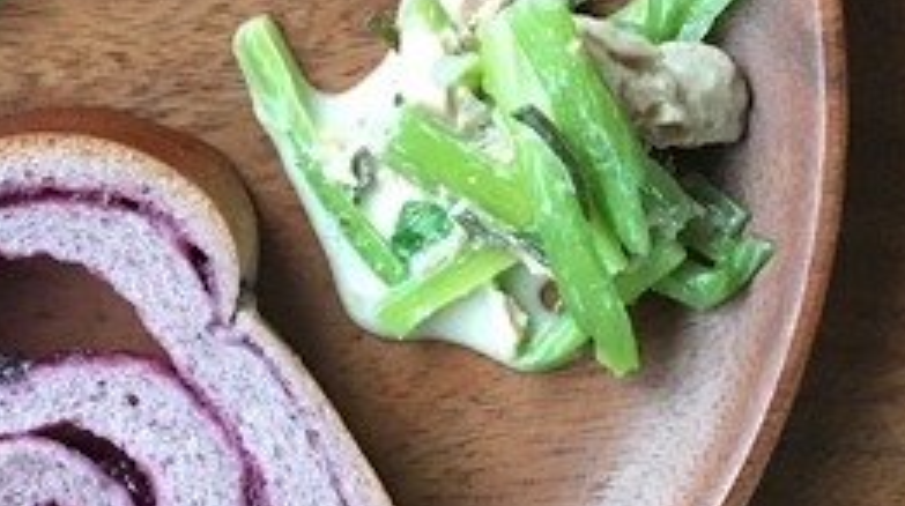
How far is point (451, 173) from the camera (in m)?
0.338
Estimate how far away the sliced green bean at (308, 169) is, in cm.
35.2
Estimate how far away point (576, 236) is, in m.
0.336
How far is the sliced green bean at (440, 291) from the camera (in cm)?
34.5
